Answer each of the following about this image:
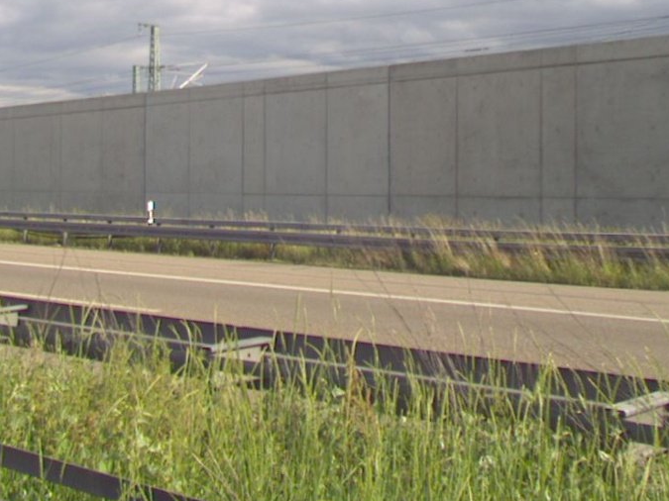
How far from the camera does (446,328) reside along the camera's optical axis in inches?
450

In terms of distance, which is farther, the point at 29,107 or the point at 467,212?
the point at 29,107

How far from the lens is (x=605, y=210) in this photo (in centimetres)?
2502

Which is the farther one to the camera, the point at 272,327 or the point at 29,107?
the point at 29,107

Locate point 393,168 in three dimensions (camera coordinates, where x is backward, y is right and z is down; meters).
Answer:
(-28.40, 1.63, -2.28)

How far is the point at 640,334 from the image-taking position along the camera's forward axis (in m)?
11.2

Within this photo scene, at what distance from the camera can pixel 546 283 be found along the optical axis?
19.1 meters

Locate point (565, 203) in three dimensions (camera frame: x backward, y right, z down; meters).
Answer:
(-25.59, 5.70, -1.18)

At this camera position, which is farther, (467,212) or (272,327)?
(467,212)

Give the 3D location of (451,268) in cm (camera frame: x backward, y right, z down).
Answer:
(-2061, 232, 33)

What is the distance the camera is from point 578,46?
25192mm

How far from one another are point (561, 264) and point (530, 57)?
8330mm

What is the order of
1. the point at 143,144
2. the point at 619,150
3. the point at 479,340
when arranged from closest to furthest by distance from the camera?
the point at 479,340 → the point at 619,150 → the point at 143,144

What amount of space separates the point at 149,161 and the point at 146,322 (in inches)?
923

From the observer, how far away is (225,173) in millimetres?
32030

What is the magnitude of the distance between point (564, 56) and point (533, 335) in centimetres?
1595

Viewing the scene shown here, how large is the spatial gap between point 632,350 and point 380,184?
1889cm

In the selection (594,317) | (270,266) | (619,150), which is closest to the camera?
(594,317)

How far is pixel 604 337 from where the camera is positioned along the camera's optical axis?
1094 centimetres

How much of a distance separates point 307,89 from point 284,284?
14.0m

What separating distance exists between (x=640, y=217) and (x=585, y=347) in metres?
15.2

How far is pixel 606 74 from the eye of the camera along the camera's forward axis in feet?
81.4

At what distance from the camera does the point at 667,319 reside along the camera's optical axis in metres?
12.9
